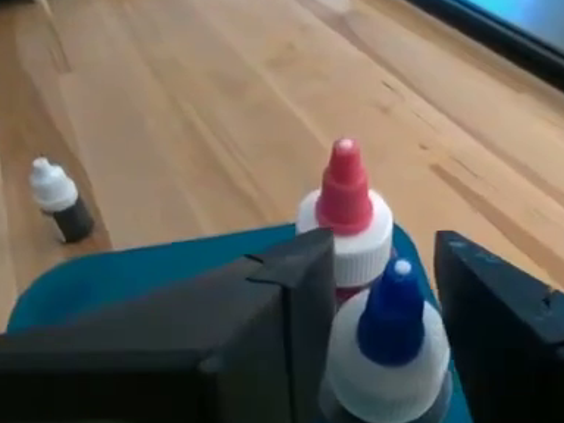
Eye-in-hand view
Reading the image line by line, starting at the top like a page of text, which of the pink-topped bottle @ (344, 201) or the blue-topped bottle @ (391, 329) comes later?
The blue-topped bottle.
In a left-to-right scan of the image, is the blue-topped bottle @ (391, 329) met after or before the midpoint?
After.
